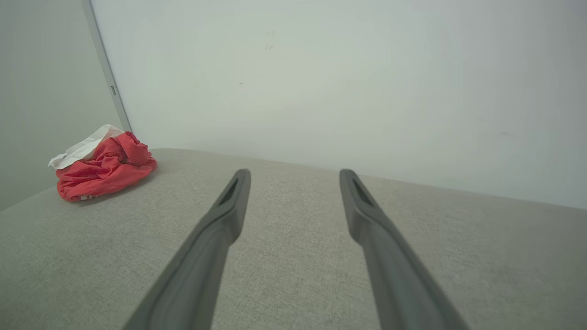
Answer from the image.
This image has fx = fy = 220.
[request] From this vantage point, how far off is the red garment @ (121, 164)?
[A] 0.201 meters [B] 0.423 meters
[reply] B
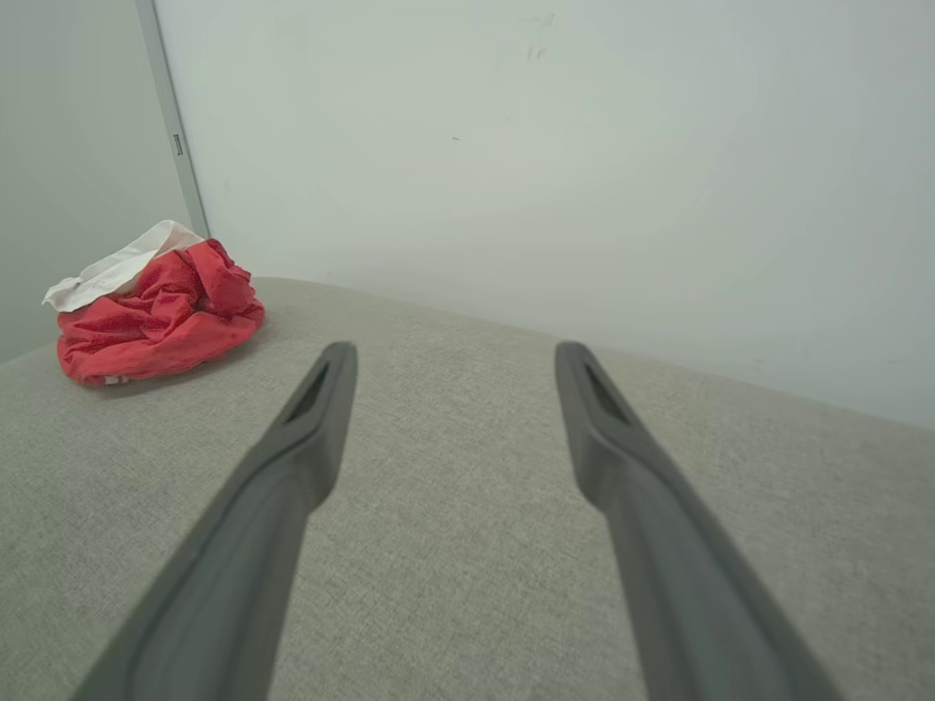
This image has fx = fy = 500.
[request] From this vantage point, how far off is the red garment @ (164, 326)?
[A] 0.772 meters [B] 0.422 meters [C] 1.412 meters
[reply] B
